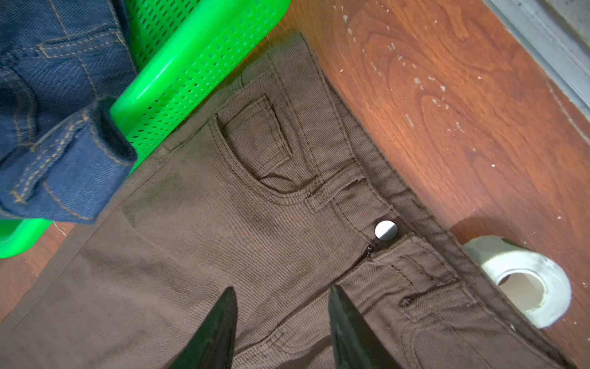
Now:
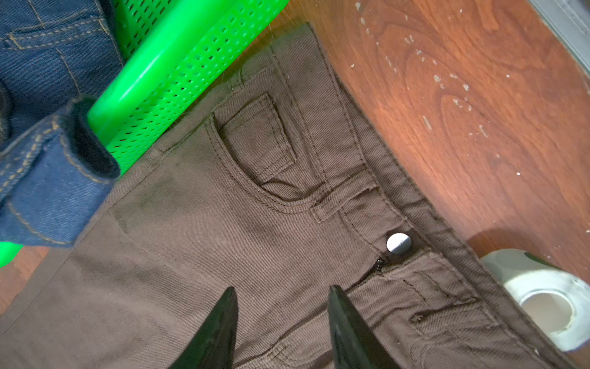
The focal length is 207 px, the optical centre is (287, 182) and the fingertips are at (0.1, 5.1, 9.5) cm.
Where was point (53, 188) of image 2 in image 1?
[82, 169]
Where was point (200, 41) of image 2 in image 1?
[206, 49]
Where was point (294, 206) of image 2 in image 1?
[290, 198]
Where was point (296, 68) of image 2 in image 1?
[291, 72]
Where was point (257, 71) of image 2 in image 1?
[256, 75]
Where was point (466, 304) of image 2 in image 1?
[447, 284]
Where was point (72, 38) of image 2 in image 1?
[92, 48]
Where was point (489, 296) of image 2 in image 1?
[468, 276]
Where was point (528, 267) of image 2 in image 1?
[503, 249]
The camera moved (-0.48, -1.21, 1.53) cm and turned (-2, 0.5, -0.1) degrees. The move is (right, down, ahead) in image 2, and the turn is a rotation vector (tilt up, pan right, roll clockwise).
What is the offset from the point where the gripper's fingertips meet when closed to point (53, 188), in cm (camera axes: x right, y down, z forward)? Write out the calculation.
Match in image 1: (82, 169)
Lens distortion: small
With the camera's turn undone = (82, 169) rotated by (2, -0.5, 0.1) degrees = (78, 161)
Shift in y = 161 - 188 = -27 px
Pixels from centre = 161 - 182 = -21 px
Depth = (focal length * move down - pixels from centre * move ahead) / shift = (207 * (-1.21) - (-21) * 1.53) / (-27) = (-250.47 - (-32.13)) / (-27) = -218.34 / (-27) = 8.1 cm
Right of the camera = (x - centre x) * depth / focal length = (53 - 287) * 8.1 / 207 = -9.2 cm
Down from the camera = (y - centre y) * depth / focal length = (188 - 182) * 8.1 / 207 = 0.2 cm
From the fingertips = (right, down, depth) - fingertips = (-9.2, 0.2, 8.1) - (0.1, 5.1, 9.5) = (-9.3, -4.9, -1.4) cm
Would closing now pinch that exact spot? no
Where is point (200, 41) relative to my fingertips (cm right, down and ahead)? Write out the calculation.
Match in image 1: (206, 49)
Lens distortion: small
With the camera's turn undone = (206, 49) rotated by (2, -0.5, 0.1) degrees = (202, 38)
Shift in y = 38 - 41 = -3 px, too small to triangulate
Depth by eye: about 11.7 cm
Right of the camera: about -5.0 cm
Down from the camera: about -7.4 cm
From the fingertips = (right, down, depth) - fingertips = (-5.0, -7.4, 11.7) - (0.1, 5.1, 9.5) = (-5.1, -12.5, 2.2) cm
Would closing now pinch that exact spot? no
